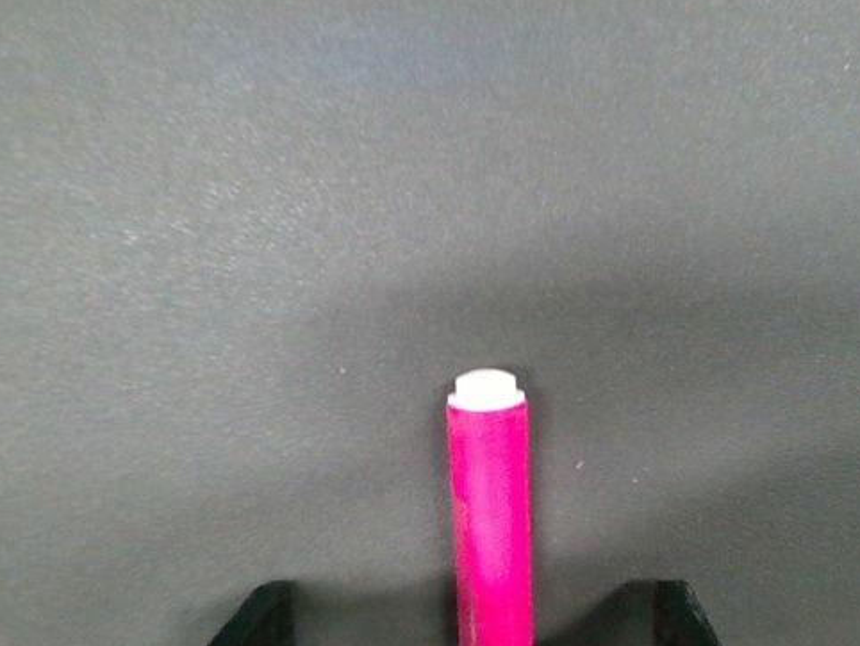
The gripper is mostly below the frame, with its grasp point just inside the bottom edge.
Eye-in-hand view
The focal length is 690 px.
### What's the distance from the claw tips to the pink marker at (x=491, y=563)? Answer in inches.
~1.4 inches.

